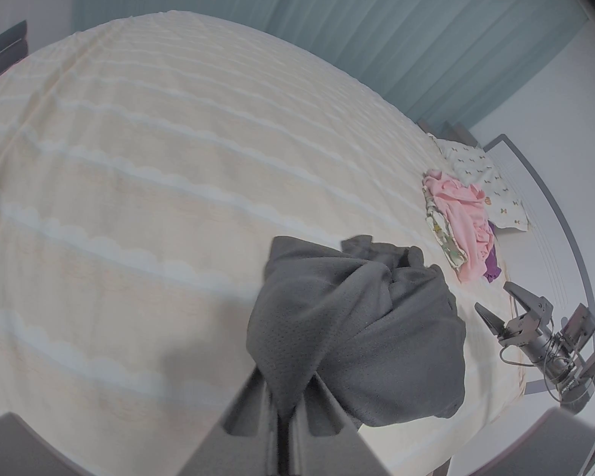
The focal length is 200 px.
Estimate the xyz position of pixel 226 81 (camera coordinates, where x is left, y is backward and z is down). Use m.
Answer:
(0.113, -0.275, -0.270)

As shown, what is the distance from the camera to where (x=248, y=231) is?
0.541 ft

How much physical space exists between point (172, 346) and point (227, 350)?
3.6 cm

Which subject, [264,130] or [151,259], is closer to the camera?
[151,259]

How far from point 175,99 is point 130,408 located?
324mm

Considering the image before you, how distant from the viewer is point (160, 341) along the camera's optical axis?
0.095 metres

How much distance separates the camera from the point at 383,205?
0.303 metres

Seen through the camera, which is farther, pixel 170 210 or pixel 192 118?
pixel 192 118

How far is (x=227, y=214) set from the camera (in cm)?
16.2

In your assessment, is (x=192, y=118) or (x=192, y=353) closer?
(x=192, y=353)

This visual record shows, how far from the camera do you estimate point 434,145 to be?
103.5 centimetres

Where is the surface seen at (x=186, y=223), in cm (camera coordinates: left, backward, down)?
(8.6, -14.1, -1.3)

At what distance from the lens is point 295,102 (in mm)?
340

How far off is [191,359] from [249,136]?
239 millimetres

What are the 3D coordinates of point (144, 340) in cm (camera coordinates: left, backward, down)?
(9.4, -9.0, 6.2)

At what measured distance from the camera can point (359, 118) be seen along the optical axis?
0.477 metres

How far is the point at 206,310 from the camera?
0.391ft

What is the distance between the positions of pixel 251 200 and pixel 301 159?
0.108 m

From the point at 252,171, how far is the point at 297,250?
0.332 feet

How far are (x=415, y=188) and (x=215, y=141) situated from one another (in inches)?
16.90

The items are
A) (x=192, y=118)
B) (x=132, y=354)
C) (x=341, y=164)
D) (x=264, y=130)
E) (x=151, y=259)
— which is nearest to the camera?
(x=132, y=354)

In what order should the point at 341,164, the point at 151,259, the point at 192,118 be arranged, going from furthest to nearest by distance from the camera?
the point at 341,164 → the point at 192,118 → the point at 151,259

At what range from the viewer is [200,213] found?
5.93 inches
